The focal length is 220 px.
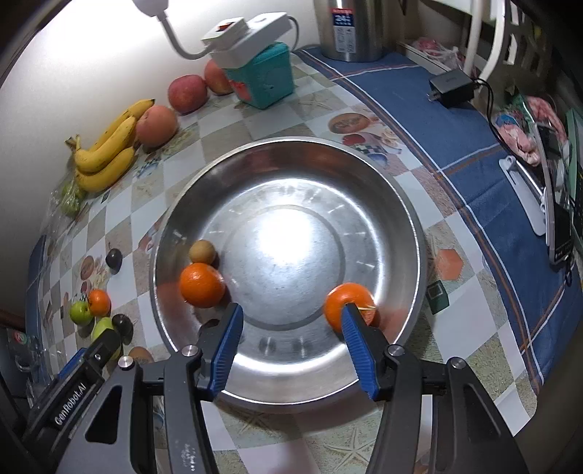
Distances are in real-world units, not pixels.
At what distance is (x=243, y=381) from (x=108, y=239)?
288 millimetres

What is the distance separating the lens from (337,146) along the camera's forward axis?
7.23 inches

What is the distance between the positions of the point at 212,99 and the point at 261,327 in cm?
38.2

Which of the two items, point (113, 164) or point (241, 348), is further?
point (113, 164)

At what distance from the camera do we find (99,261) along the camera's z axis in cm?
24.9

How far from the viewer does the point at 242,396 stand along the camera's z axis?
0.14m

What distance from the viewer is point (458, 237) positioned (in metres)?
0.17

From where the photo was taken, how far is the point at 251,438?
14.5 centimetres

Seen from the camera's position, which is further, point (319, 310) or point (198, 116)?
point (198, 116)

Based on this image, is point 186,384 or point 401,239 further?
point 401,239

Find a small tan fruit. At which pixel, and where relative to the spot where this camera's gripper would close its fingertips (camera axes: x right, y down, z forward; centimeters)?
(202, 251), offset (-8.0, -3.6, 6.1)

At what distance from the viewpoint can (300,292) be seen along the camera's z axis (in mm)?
184

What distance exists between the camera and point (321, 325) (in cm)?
17.1

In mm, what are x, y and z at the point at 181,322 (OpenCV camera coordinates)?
(-98, 64, 178)

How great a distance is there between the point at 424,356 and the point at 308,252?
13.6cm

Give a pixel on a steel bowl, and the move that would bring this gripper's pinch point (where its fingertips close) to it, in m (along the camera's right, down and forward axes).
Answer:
[407,233], offset (0.089, -0.050, 0.025)

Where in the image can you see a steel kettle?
[349, 28]

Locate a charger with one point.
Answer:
(454, 87)

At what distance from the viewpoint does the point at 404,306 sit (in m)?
0.14

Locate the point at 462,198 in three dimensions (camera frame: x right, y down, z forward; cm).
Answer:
(18.1, -5.5, 17.9)

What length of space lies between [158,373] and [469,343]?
22.1cm
